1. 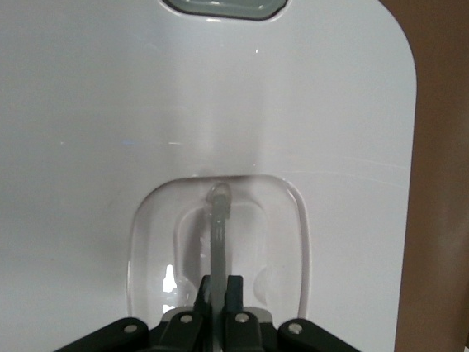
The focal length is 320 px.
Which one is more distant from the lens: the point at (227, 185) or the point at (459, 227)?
the point at (459, 227)
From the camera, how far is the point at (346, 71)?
about 16.6 centimeters
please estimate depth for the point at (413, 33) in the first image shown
about 36.7 centimeters
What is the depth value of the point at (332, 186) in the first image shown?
about 17.7 centimeters
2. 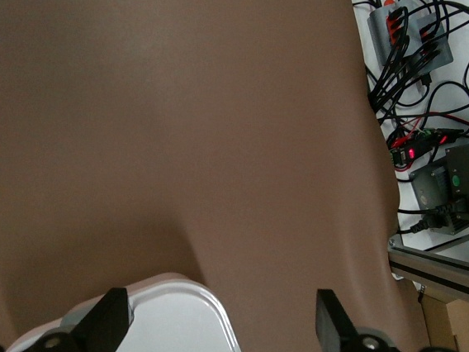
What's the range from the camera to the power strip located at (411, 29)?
about 54.2 centimeters
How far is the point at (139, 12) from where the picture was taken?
about 47.5 centimeters
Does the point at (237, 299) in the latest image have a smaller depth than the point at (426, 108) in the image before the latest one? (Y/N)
N
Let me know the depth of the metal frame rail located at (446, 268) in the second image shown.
about 42.7 centimeters
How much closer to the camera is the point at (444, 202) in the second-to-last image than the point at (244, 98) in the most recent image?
9.5 centimeters
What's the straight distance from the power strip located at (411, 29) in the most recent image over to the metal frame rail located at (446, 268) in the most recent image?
about 39.6 centimeters
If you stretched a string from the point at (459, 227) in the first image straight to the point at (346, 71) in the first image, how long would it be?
about 37.8 centimeters
